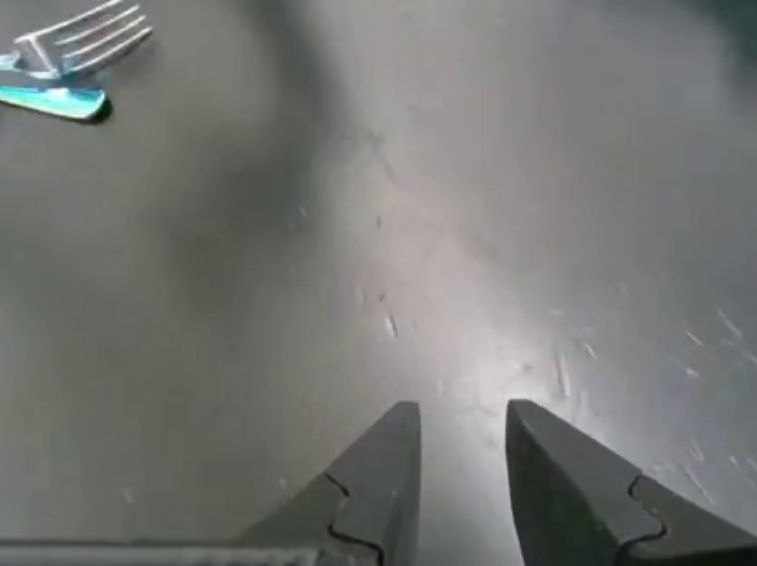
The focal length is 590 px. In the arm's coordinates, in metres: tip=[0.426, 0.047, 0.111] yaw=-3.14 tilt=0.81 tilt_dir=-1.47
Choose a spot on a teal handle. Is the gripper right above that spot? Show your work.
Teal handle: pixel (53, 97)
Spot straight below the gripper: (466, 511)
Offset right in the picture ≈ -0.196 m
Offset up in the picture ≈ 0.194 m
Picture right, in the arm's axes = (cos(yaw), sin(yaw)) = (cos(-3.14), sin(-3.14)) = (-1.000, -0.002)
Picture up, in the arm's axes = (-sin(yaw), cos(yaw)) = (0.002, -1.000)
Move = offset right × picture right + offset up × picture up = -0.196 × (-1.000, -0.002) + 0.194 × (0.002, -1.000) = (0.196, -0.194) m
New position = tip + move = (0.426, 0.047) + (0.196, -0.194) = (0.622, -0.147) m
Distance to move = √(0.196² + (-0.194)²) = 0.276 m
Lined up (within 0.02 m)? 0.276 ≥ 0.02, so no
